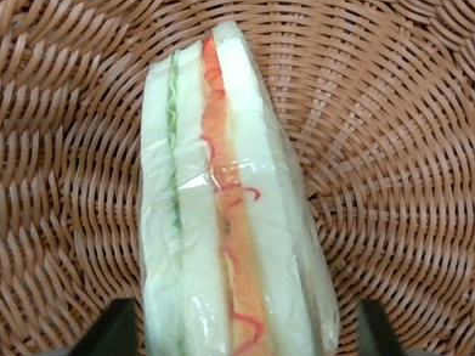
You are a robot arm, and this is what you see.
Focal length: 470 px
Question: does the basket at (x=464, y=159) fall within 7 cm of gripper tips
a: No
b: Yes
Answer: a

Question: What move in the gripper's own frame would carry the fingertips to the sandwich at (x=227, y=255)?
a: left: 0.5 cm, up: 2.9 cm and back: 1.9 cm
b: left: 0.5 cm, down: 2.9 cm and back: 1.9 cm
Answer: a

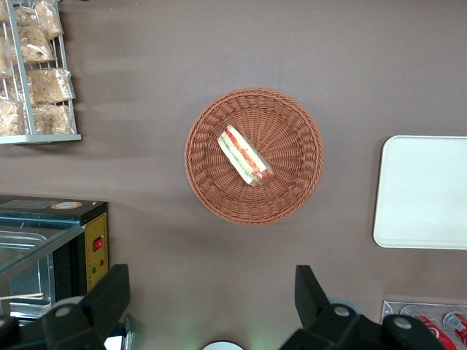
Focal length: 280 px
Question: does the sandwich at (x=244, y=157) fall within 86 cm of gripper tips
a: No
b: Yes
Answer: b

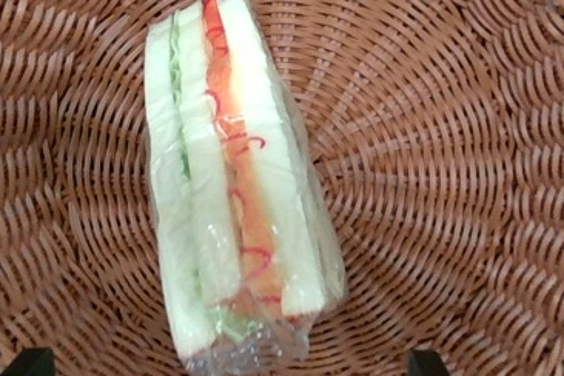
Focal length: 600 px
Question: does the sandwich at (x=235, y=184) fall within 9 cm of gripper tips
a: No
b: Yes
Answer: b

